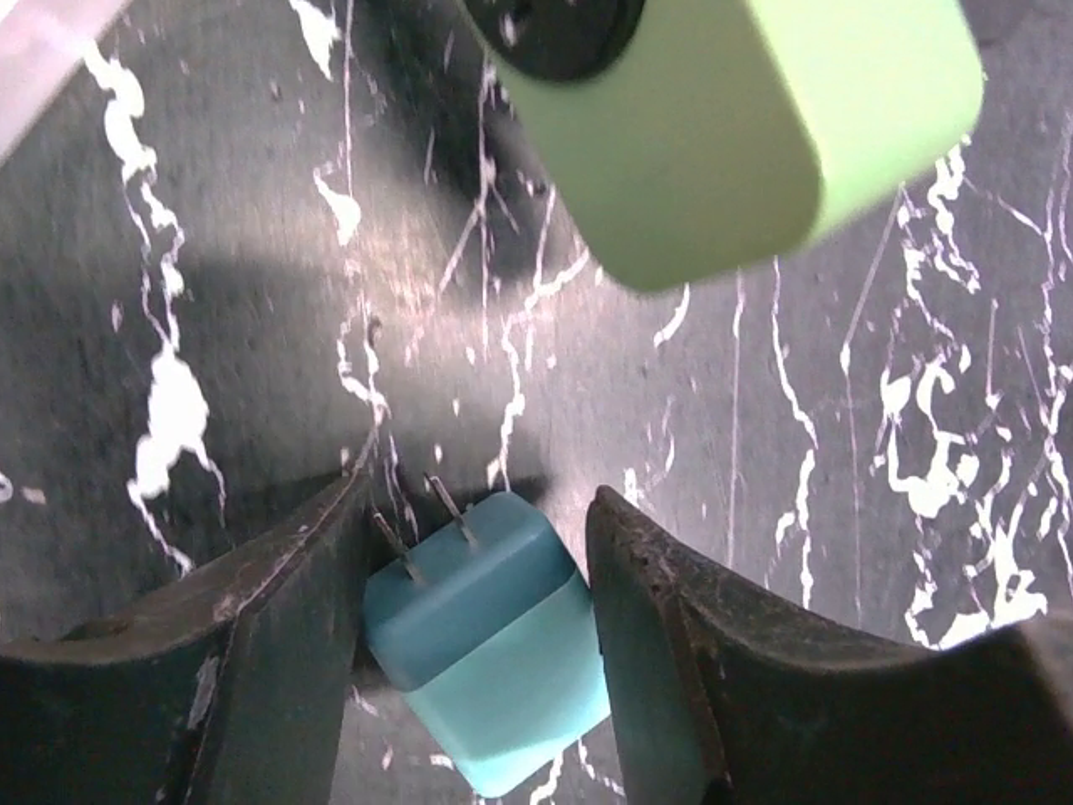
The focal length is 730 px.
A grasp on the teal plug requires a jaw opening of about 40 mm.
